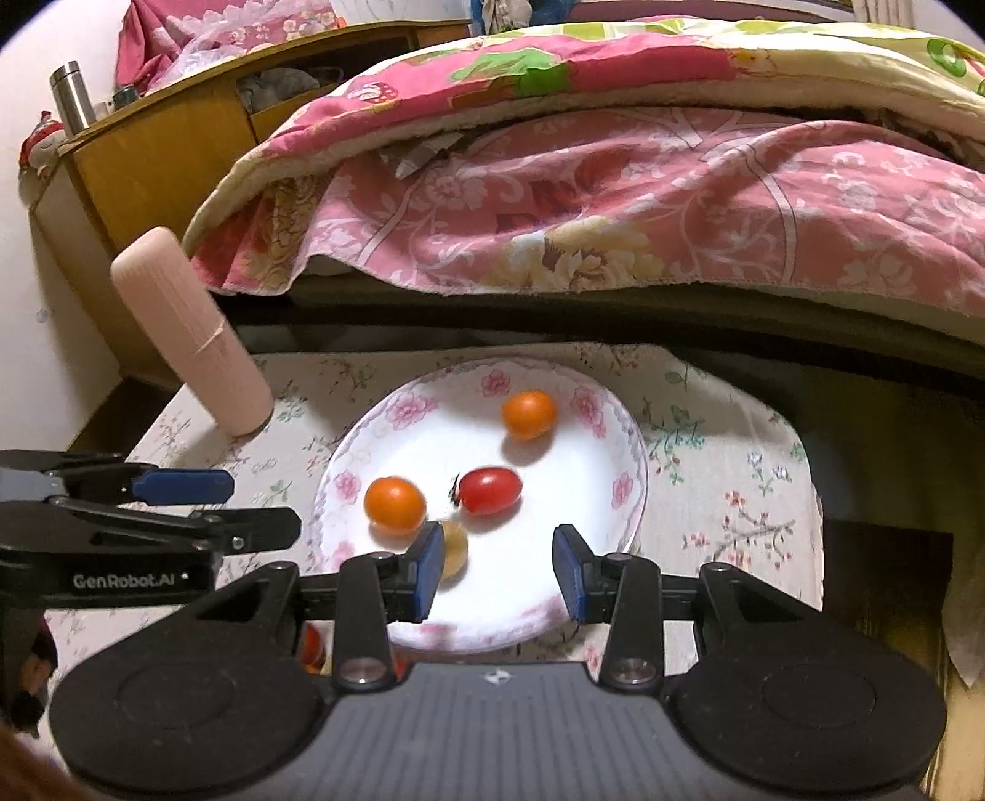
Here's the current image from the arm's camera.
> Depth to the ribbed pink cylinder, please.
0.272m
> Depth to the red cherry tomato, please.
0.229m
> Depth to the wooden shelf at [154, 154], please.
0.487m
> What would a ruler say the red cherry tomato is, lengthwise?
0.036m
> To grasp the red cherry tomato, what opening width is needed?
0.025m
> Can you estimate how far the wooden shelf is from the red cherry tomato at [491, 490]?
0.771m
